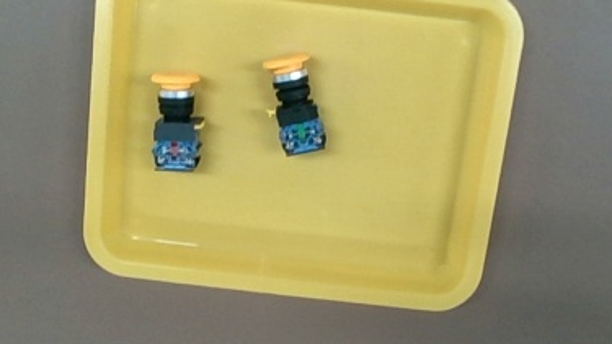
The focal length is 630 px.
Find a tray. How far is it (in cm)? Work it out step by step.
Pixel: (377, 219)
Edges: (90, 108), (502, 155)
Apparent span = √((502 − 90)² + (155 − 108)²) = 415 px
Real span ≈ 33.4 cm
Depth = focal length × real span ÷ apparent span = 630 × 33.4 ÷ 415 = 50.7 cm
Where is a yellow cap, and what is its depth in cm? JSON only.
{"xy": [284, 64], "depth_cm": 49.7}
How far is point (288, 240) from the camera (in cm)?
55.4
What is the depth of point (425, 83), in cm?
52.5
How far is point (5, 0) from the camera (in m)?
0.518
